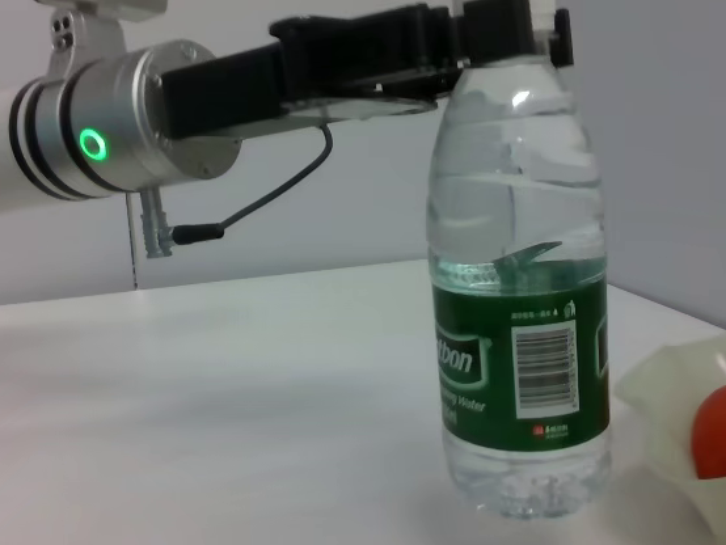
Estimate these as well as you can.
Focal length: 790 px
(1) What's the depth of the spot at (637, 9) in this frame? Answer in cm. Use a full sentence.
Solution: Seen from the camera, the spot at (637, 9) lies at a depth of 65 cm.
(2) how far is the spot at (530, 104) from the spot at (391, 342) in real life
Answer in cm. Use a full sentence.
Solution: The vector from the spot at (391, 342) to the spot at (530, 104) has a length of 37 cm.
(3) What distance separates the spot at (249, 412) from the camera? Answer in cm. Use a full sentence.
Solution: The range from the camera to the spot at (249, 412) is 48 cm.
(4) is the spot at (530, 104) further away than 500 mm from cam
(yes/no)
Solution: no
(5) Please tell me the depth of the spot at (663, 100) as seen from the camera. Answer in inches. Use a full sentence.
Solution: Along the camera's viewing axis, the spot at (663, 100) is 25 in out.
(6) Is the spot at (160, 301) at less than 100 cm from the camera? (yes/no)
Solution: yes
